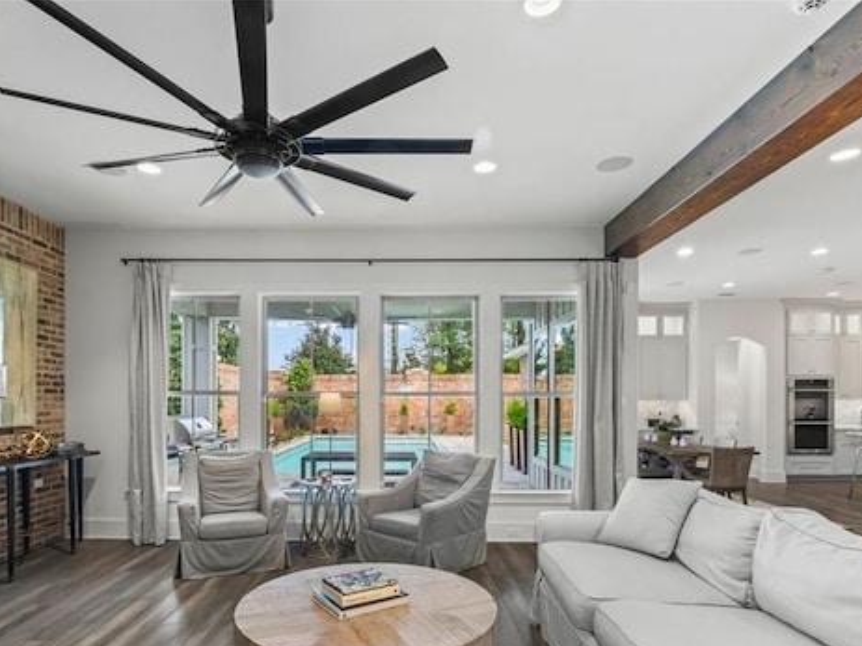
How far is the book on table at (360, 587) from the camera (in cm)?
245.7
